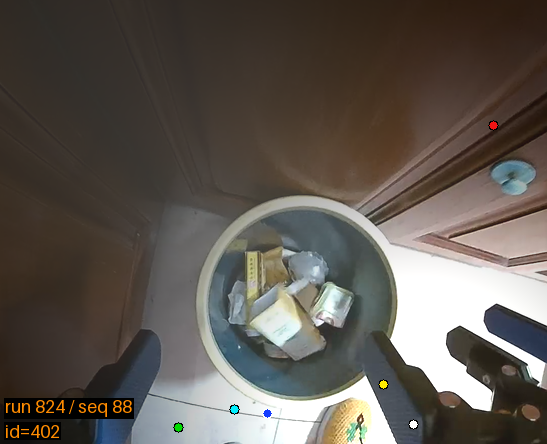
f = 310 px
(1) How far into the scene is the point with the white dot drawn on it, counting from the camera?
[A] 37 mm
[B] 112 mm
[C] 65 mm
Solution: [C] 65 mm
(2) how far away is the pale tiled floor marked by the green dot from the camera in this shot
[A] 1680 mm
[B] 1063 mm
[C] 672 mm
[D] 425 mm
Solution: [D] 425 mm
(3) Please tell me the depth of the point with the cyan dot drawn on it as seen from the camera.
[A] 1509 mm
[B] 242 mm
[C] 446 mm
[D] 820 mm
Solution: [C] 446 mm
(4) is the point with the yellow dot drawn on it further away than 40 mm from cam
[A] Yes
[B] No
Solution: [A] Yes
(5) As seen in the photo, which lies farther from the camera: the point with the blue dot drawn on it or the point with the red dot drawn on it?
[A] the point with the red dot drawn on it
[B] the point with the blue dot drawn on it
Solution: [B] the point with the blue dot drawn on it
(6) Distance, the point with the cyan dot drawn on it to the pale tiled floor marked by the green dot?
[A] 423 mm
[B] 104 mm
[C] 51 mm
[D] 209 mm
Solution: [B] 104 mm
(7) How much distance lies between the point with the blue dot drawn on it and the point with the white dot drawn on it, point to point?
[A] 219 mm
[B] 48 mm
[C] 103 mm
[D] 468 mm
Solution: [D] 468 mm
